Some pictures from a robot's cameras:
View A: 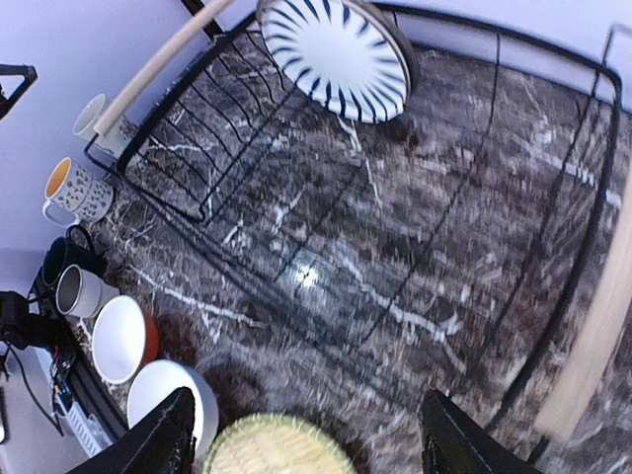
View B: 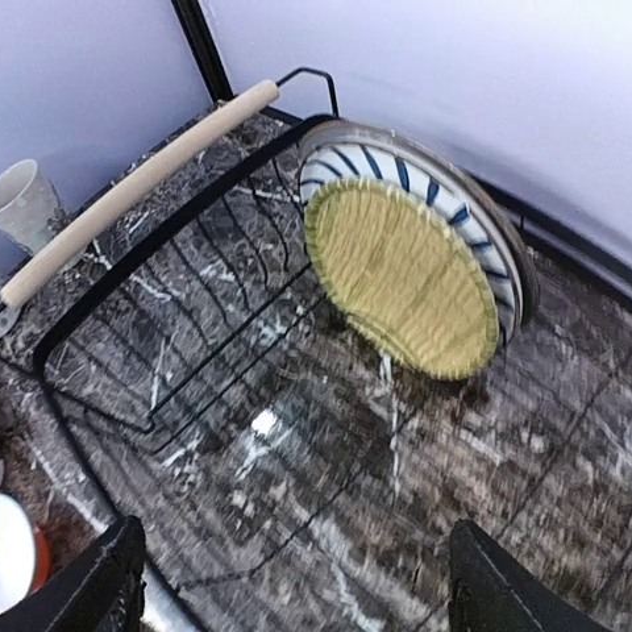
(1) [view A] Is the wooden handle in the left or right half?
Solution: Left.
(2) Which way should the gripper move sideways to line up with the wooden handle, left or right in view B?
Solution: Left.
